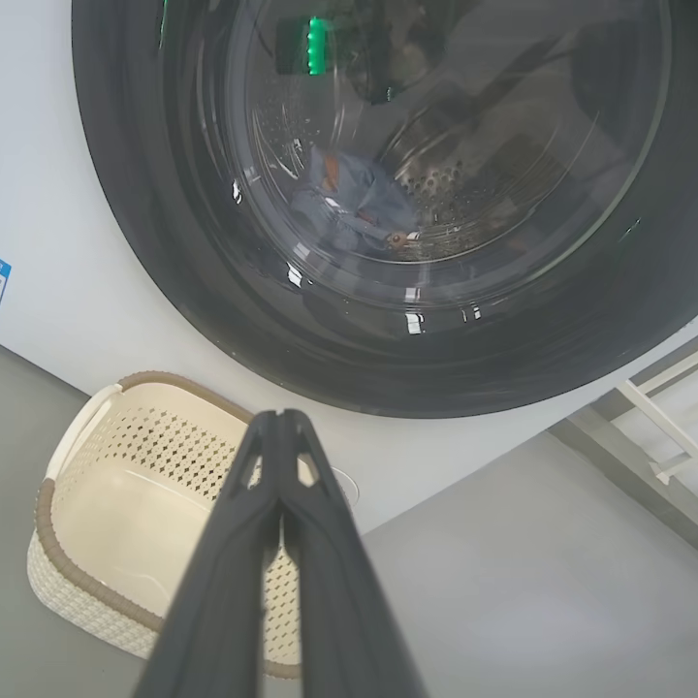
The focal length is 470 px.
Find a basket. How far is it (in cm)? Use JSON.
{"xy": [141, 461], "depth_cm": 56.1}
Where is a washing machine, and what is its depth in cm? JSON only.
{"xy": [269, 127], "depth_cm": 36.8}
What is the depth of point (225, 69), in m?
0.343
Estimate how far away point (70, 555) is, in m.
0.460
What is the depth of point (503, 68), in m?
0.320
